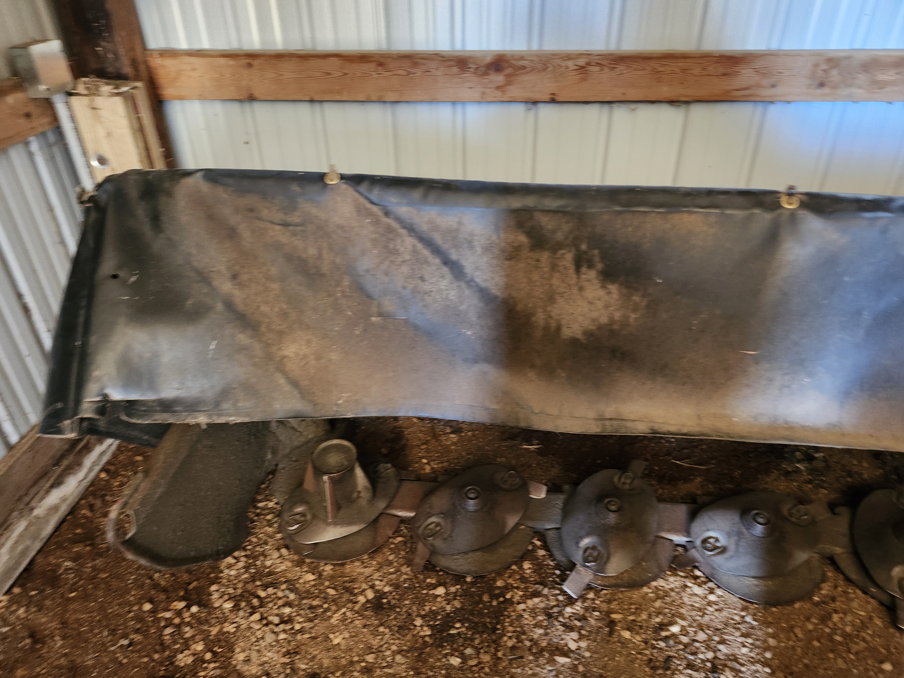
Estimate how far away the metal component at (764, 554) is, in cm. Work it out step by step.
Opposite edges: (689, 553), (818, 553)
True size ≈ 33.9 cm
Apparent size = 818 - 689 = 129 px
Focal length ≈ 600 px
Distance = focal length × true size / apparent size = 600 × 33.9 / 129 = 157.7 cm
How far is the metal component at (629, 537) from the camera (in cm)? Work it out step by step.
Opposite edges: (547, 533), (689, 532)
True size ≈ 38.5 cm
Apparent size = √((689 - 547)² + (533 - 532)²) = 142 px
Distance = focal length × true size / apparent size = 600 × 38.5 / 142 = 162.7 cm
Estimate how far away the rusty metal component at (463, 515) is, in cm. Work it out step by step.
Opposite edges: (418, 540), (525, 480)
True size ≈ 34.2 cm
Apparent size = √((525 - 418)² + (540 - 480)²) = 123 px
Distance = focal length × true size / apparent size = 600 × 34.2 / 123 = 166.8 cm
